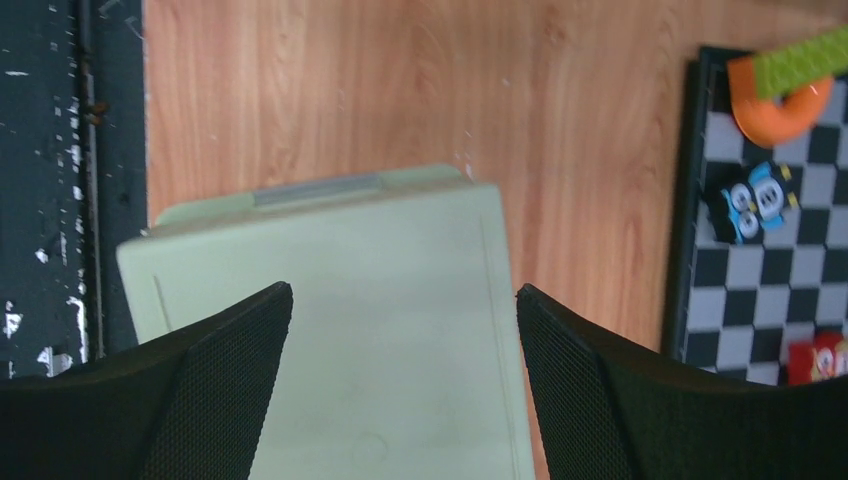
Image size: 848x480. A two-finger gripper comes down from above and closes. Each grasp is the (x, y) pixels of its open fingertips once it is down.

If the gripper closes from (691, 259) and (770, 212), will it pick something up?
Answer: No

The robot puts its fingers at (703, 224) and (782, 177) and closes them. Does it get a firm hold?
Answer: Yes

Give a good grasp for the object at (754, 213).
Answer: [[729, 160], [761, 240]]

